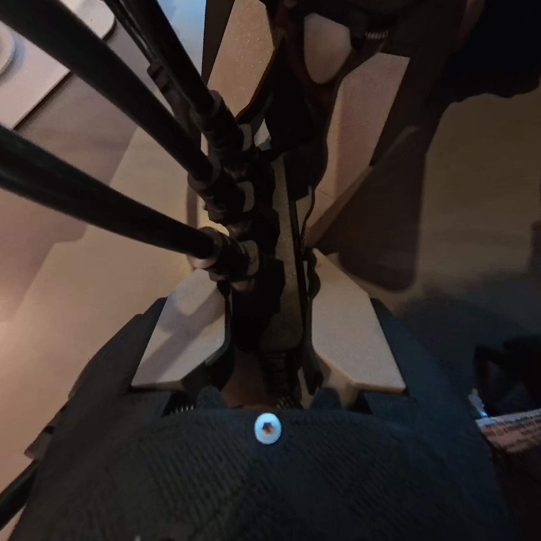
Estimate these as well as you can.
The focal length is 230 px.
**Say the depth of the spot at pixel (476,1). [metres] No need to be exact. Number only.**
0.12

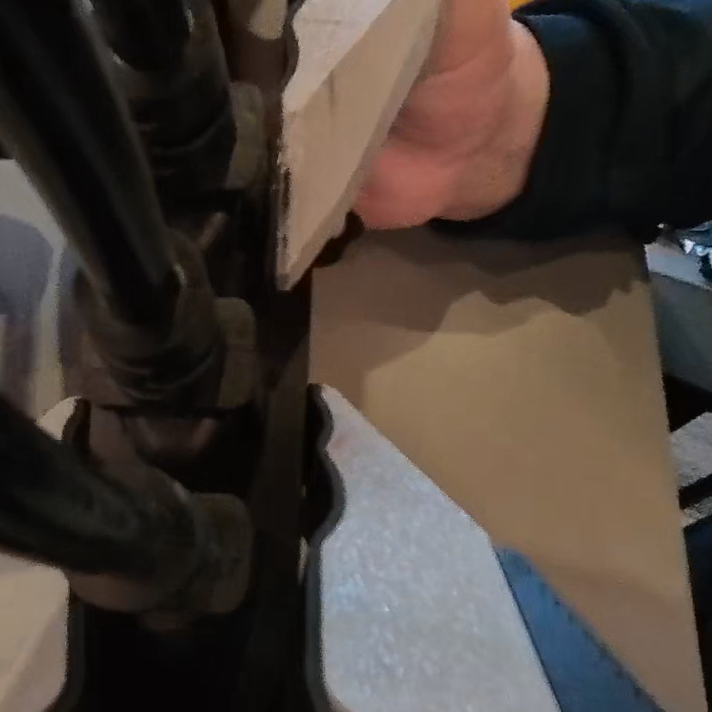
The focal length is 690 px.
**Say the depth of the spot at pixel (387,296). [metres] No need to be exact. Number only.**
0.27

